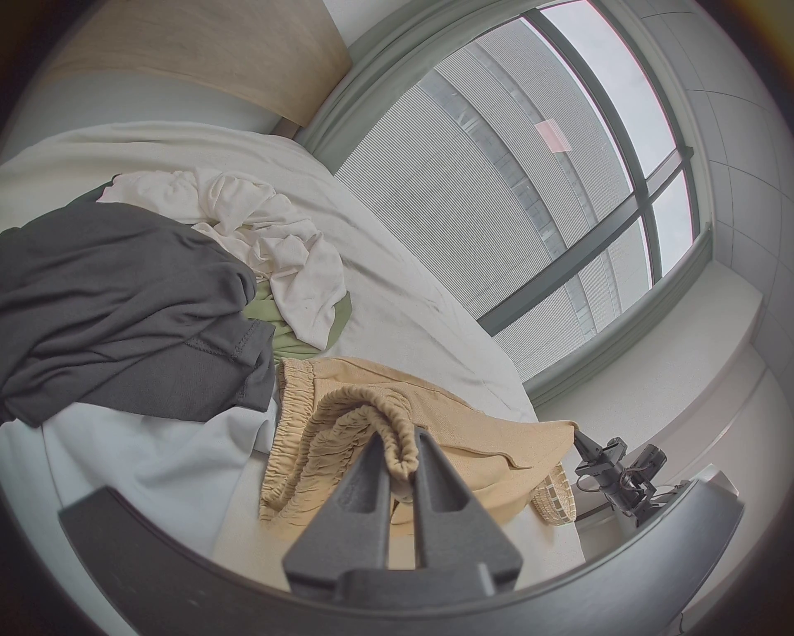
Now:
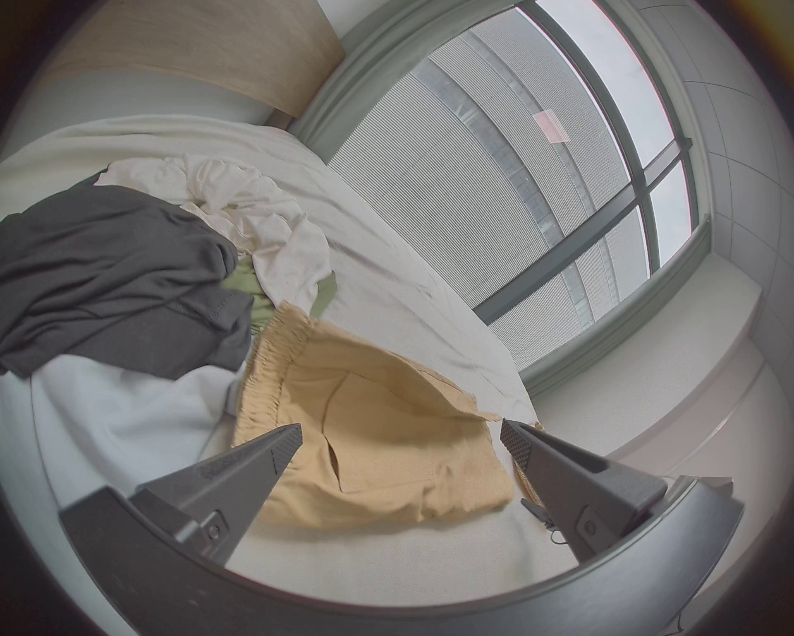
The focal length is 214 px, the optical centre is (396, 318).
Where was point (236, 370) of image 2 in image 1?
[265, 410]
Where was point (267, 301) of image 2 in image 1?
[287, 328]
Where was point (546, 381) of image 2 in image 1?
[550, 392]
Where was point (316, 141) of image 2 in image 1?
[323, 151]
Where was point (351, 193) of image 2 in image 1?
[358, 205]
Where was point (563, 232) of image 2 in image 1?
[566, 243]
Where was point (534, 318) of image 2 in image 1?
[538, 329]
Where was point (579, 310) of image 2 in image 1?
[581, 318]
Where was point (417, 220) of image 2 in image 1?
[422, 232]
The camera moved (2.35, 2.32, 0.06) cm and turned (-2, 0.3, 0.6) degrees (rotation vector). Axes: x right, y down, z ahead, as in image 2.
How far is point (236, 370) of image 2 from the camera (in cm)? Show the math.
In image 1: (265, 410)
Lens distortion: too large to triangulate
Depth ≈ 13.2 cm
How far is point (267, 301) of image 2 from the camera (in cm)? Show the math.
In image 1: (287, 328)
Lens distortion: too large to triangulate
Depth ≈ 21.1 cm
